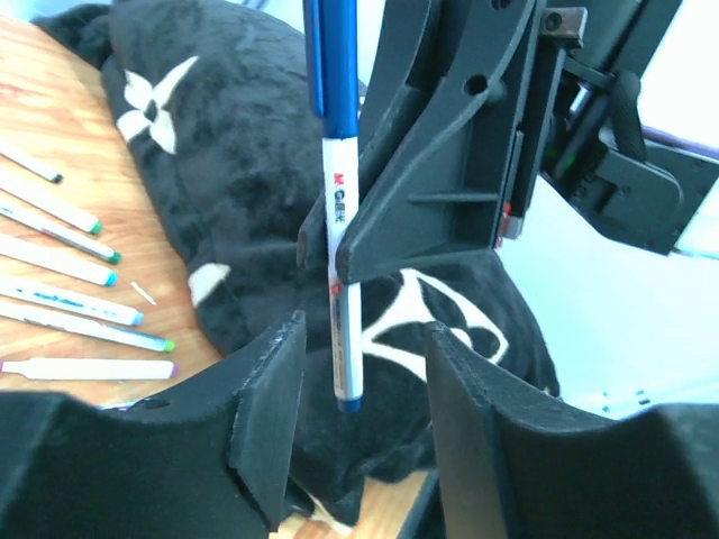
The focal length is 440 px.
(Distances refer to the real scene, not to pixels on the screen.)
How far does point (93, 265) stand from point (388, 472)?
0.907 ft

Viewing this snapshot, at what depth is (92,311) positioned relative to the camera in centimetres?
31.4

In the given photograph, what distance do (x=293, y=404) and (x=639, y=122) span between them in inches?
8.64

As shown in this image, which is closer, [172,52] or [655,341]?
[172,52]

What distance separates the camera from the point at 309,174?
378mm

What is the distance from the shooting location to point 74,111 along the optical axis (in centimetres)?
47.0

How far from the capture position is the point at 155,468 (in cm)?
5.2

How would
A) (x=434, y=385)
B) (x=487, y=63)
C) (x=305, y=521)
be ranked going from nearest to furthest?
(x=434, y=385), (x=487, y=63), (x=305, y=521)

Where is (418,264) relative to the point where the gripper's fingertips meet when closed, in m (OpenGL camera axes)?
(0.019, 0.022, -0.008)

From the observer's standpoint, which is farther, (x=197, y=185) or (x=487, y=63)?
(x=197, y=185)

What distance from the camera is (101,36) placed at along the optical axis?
0.545m

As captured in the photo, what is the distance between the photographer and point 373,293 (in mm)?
312

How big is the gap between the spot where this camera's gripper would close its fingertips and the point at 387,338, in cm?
14.7

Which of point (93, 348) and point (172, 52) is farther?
point (172, 52)

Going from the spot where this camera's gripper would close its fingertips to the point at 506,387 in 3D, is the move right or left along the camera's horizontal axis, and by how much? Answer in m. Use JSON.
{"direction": "right", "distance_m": 0.029}

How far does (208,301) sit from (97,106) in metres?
0.312

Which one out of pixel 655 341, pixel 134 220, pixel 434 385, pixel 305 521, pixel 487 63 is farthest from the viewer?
pixel 655 341

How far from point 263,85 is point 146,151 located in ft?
0.499

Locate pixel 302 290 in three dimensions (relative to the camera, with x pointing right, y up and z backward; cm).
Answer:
(-4.9, -1.3, -34.0)

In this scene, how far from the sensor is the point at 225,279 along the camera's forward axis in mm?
379

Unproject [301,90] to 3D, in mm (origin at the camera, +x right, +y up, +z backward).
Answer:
(-65, 184, -440)

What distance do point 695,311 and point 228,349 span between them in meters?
0.585

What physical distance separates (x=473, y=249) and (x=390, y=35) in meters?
0.089

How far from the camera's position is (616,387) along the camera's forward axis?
2.055ft

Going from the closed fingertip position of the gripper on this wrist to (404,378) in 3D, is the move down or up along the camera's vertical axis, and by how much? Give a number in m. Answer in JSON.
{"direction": "down", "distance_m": 0.051}

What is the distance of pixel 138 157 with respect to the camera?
0.474m

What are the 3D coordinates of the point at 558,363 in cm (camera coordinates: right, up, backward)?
(28.9, -13.5, -65.5)
